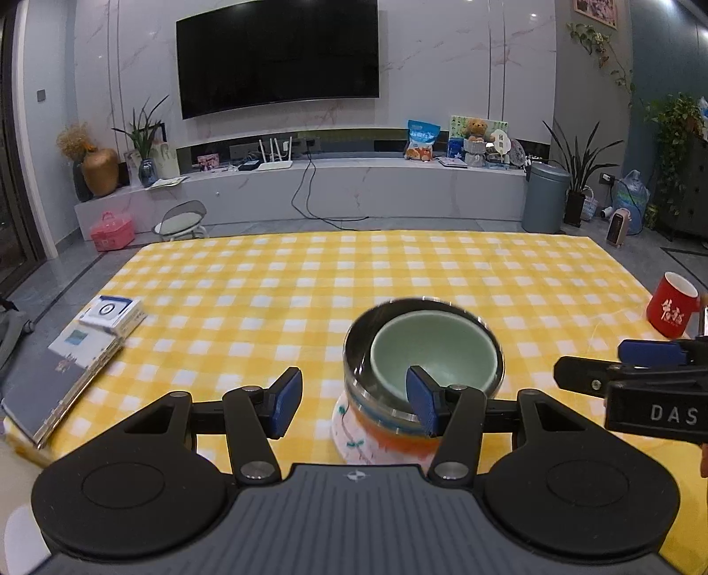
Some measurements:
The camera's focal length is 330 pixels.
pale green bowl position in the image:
(x=432, y=354)
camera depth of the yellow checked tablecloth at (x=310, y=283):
53 cm
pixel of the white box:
(x=111, y=312)
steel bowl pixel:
(x=359, y=358)
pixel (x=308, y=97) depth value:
157 cm
